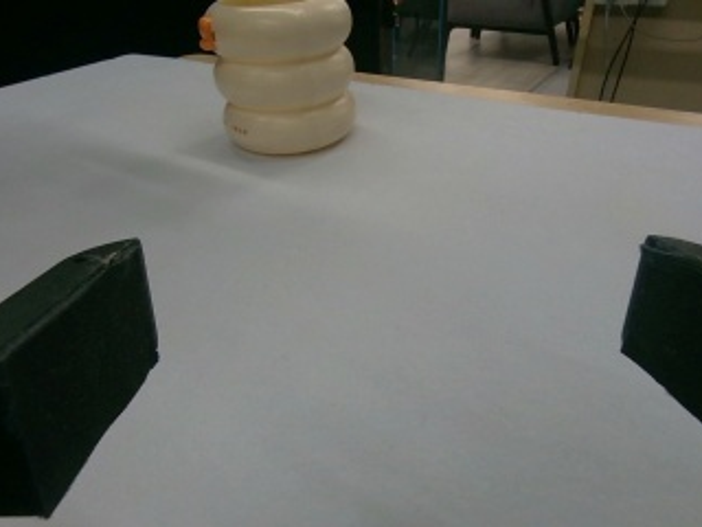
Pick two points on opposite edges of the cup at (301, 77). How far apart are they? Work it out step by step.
Real size ≈ 9.6 cm
Edge pixels: (216, 77), (352, 77)
Apparent size = 352 - 216 = 136 px
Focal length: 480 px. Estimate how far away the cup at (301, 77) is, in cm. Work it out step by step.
Distance from the camera = focal length * real size / apparent size = 480 * 9.6 / 136 = 33.9 cm
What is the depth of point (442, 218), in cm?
27.3
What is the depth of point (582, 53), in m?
1.384
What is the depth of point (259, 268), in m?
0.243
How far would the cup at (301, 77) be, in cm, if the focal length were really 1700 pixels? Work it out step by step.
Distance from the camera = focal length * real size / apparent size = 1700 * 9.6 / 136 = 120.0 cm
